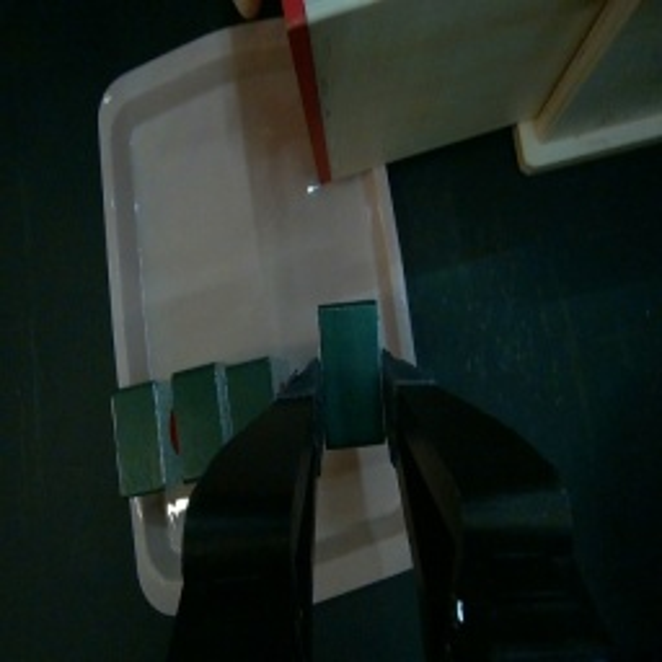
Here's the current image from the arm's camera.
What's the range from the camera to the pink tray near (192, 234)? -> Roughly 8.3 inches.
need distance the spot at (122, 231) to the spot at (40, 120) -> Roughly 3.2 inches.
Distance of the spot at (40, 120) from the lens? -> Roughly 9.1 inches.
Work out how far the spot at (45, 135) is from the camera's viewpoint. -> Roughly 9.0 inches.
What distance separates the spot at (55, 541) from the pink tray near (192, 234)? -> Roughly 5.4 inches.
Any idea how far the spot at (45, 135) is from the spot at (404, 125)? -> Roughly 8.0 inches.
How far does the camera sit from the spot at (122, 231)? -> Roughly 8.2 inches.
